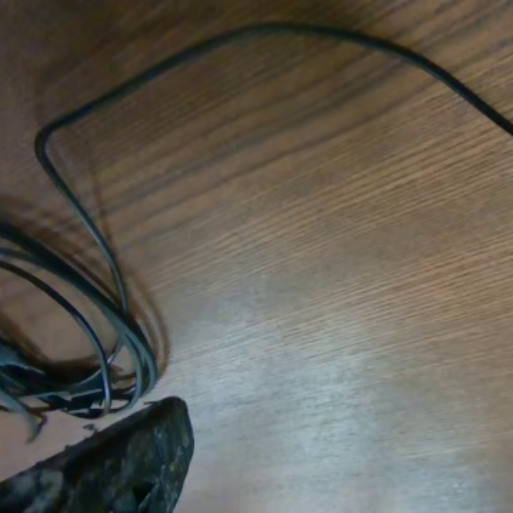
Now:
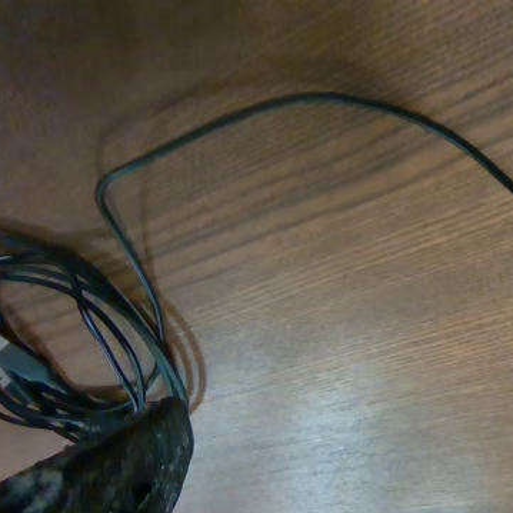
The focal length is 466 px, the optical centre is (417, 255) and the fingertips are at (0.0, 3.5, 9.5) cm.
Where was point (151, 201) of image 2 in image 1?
[103, 148]
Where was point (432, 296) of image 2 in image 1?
[411, 237]
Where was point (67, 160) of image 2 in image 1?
[11, 102]
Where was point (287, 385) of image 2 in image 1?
[267, 337]
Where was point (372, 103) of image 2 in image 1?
[324, 30]
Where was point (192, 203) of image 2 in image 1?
[149, 146]
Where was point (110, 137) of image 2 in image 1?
[55, 75]
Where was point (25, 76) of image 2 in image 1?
out of view
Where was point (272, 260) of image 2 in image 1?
[241, 205]
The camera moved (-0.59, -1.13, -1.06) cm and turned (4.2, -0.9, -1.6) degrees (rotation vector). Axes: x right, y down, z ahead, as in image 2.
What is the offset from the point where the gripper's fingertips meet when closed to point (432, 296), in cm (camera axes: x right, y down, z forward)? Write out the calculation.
Same point in image 1: (411, 237)
Lens distortion: small
Corrected for the turn = (411, 237) rotated by (-4.2, 0.9, 1.6) degrees = (418, 271)
Parallax in y = 271 - 296 = -25 px
Pixels from centre = 271 - 255 = 16 px
Depth = (focal length · move down - pixels from centre · move ahead) / parallax = (466 · (-1.13) - 16 · (-1.06)) / (-25) = (-526.58 - (-16.96)) / (-25) = -509.62 / (-25) = 20.4 cm
Right of the camera = (x - centre x) · depth / focal length = (432 - 417) · 20.4 / 466 = 0.7 cm
Down from the camera = (y - centre y) · depth / focal length = (296 - 255) · 20.4 / 466 = 1.8 cm
Offset = (right, down, depth) - fingertips = (0.7, 1.8, 20.4) - (0.0, 3.5, 9.5) = (0.7, -1.7, 10.9) cm
Between the fingers? no
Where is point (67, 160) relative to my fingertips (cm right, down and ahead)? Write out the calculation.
Same point in image 1: (11, 102)
Lens distortion: small
Corrected for the turn = (11, 102) rotated by (-4.2, 0.9, 1.6) degrees = (36, 130)
Parallax in x = 36 - 67 = -31 px
Pixels from centre = 36 - 417 = -381 px
Depth = (focal length · move right - pixels from centre · move ahead) / parallax = (466 · (-0.59) - (-381) · (-1.06)) / (-31) = (-274.94 - 403.86) / (-31) = -678.8 / (-31) = 21.9 cm
Right of the camera ≈ -16.7 cm
Down from the camera ≈ -4.5 cm
Offset = (right, down, depth) - fingertips = (-16.7, -4.5, 21.9) - (0.0, 3.5, 9.5) = (-16.7, -8.0, 12.4) cm
Between the fingers? no
